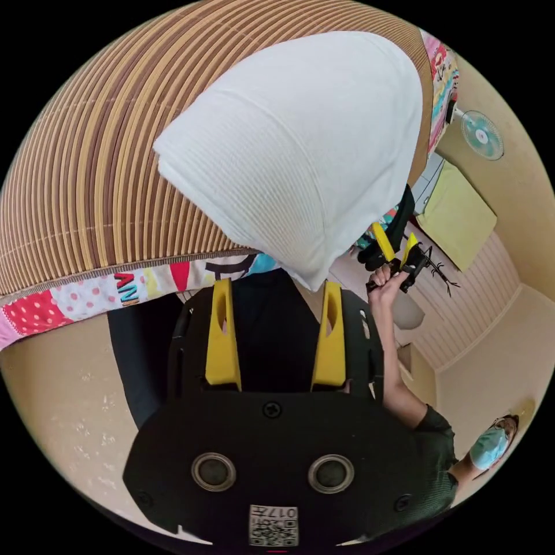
- true distance pixel <262, 290> to pixel <343, 355>: 20.8cm
- pixel <341, 332> distance to camera: 8.1cm
- camera range gap pixel <262, 290> over pixel <359, 411>: 22.5cm
- sensor-to-pixel <220, 377> distance: 6.1cm
- camera depth of pixel <343, 355>: 7.1cm
- pixel <277, 300> observed depth: 27.0cm
- pixel <228, 373> depth value: 6.3cm
- measured distance pixel <359, 411> to pixel <228, 373>: 5.5cm
